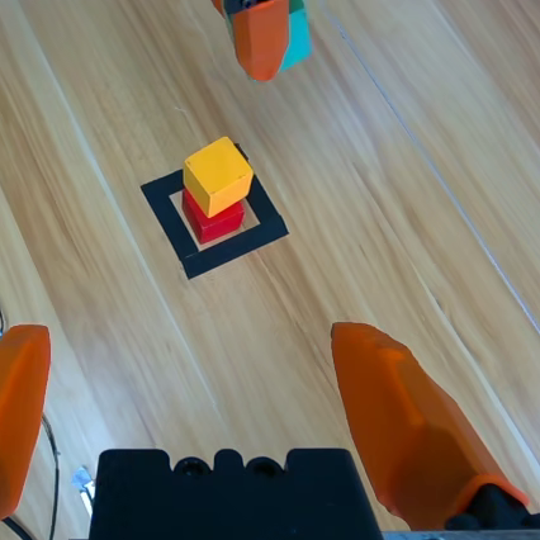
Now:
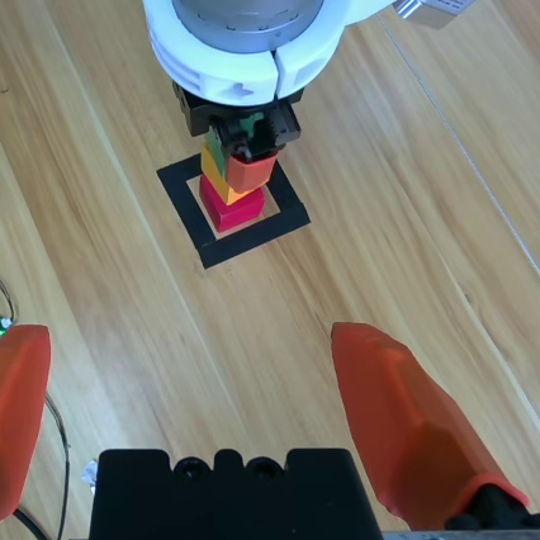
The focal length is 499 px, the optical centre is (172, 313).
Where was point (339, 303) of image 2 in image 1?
[317, 310]
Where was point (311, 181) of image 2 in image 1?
[288, 195]
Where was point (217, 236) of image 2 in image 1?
[199, 248]
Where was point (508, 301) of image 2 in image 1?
[477, 305]
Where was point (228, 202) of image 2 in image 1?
[210, 215]
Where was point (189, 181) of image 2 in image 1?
[172, 196]
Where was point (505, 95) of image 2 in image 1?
[467, 113]
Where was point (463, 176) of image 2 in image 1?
[431, 189]
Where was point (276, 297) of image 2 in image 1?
[258, 305]
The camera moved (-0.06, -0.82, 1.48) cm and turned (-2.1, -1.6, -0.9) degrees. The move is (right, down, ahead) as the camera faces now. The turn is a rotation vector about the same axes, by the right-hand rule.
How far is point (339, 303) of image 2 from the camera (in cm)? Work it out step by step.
In image 1: (317, 310)
Lens distortion: small
Corrected for the turn = (317, 310) rotated by (2.1, 1.6, 0.9) degrees = (333, 294)
Shift in y = 294 - 303 = -9 px, too small to triangulate
Depth by eye ≈ 42.2 cm
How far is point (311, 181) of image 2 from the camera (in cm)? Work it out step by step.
In image 1: (288, 195)
Lens distortion: small
Corrected for the turn = (288, 195) rotated by (2.1, 1.6, 0.9) degrees = (306, 177)
Shift in x = 306 - 311 = -5 px, too small to triangulate
Depth by eye ≈ 44.2 cm
